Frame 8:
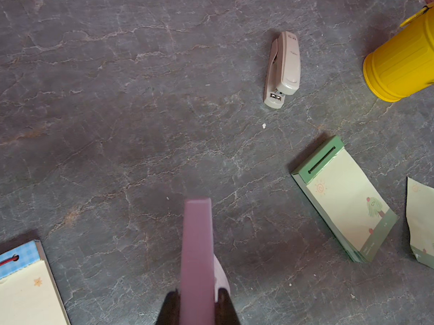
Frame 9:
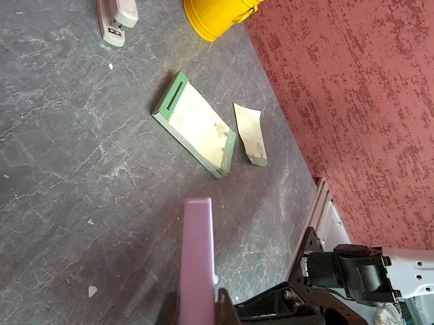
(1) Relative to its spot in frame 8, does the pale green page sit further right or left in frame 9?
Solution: Left
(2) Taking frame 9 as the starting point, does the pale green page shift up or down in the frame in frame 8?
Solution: Down
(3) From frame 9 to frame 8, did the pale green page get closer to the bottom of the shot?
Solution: Yes
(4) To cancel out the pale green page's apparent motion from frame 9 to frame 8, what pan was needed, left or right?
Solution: Right
